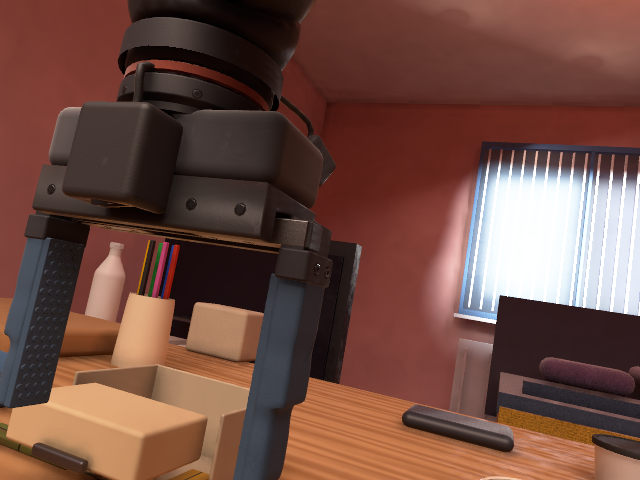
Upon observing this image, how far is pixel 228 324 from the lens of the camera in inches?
52.91

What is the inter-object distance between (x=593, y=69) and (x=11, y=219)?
3895mm

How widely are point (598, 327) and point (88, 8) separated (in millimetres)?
3529

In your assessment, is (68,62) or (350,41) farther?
(350,41)

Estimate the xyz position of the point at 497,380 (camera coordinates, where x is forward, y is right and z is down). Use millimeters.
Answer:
(3417, 1242, 983)

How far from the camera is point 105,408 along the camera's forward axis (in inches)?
16.29

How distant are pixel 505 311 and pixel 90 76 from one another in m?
2.975

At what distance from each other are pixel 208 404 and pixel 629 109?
463.6cm

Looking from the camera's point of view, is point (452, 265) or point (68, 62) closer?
point (68, 62)

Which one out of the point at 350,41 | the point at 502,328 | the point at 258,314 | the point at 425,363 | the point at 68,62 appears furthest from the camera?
the point at 425,363

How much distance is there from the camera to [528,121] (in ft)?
14.325

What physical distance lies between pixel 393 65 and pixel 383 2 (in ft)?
2.775

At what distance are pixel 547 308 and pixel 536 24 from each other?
191.9 centimetres

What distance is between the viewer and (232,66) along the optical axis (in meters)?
0.190

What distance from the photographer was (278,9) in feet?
0.690

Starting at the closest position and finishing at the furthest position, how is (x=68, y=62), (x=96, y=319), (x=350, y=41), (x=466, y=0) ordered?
(x=96, y=319) → (x=68, y=62) → (x=466, y=0) → (x=350, y=41)

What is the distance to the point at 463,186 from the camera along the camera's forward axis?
4465 mm

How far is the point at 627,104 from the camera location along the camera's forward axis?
407.3cm

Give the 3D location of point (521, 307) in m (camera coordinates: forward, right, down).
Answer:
(3.446, 1.422, 0.476)

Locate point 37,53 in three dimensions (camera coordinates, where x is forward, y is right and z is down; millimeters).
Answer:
(2100, -1215, -802)

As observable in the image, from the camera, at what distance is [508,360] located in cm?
341.5

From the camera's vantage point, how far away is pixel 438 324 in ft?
14.194

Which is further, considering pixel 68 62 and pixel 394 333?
pixel 394 333
